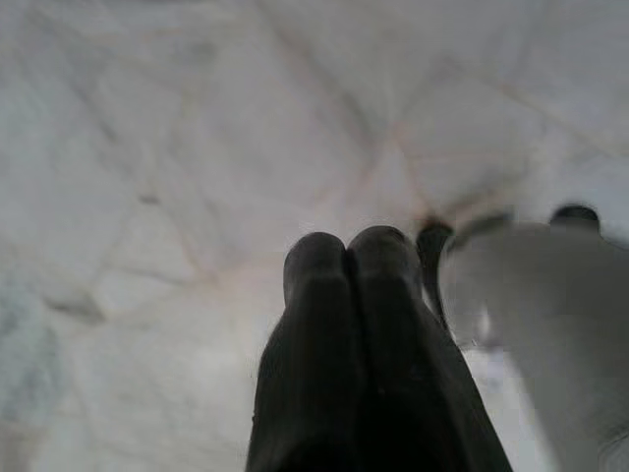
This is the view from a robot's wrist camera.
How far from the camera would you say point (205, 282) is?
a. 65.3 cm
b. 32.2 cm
a
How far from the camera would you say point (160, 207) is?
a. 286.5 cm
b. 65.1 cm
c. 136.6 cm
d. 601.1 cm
b
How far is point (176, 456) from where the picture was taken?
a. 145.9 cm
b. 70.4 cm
b
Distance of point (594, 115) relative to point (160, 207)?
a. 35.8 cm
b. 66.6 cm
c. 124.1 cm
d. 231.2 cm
b
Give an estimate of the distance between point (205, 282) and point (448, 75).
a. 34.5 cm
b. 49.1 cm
b
